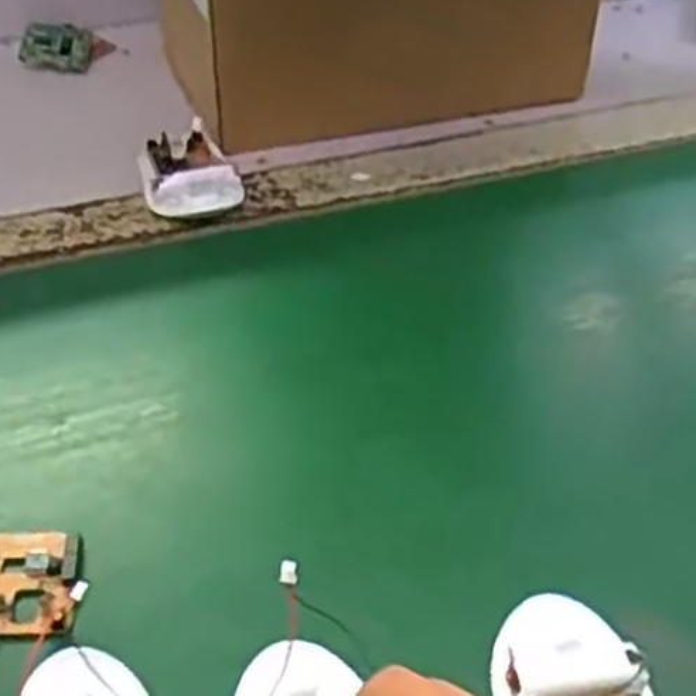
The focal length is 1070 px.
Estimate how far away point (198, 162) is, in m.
0.678
